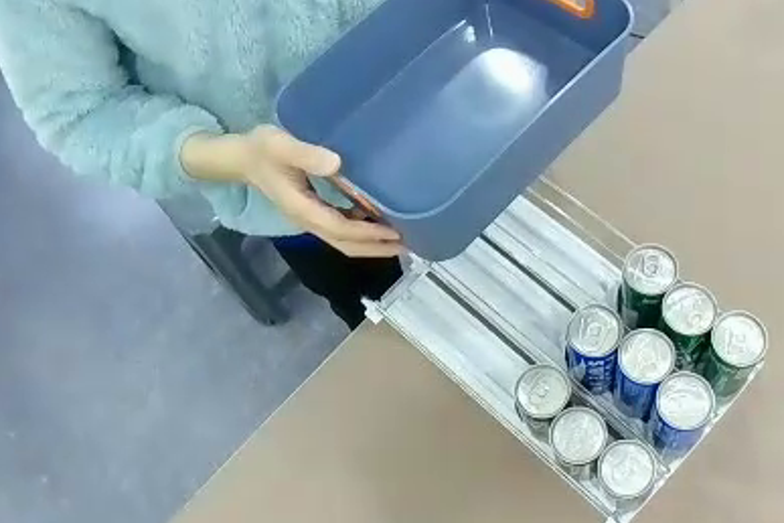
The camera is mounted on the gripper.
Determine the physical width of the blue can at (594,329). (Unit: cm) Roughly 4.8 centimetres.
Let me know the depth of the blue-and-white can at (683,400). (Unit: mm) I'd estimate 597 millimetres.
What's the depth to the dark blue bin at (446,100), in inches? 25.3 inches from the camera.
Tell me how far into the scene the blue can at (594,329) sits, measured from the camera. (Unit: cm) Estimated at 63.8 centimetres.
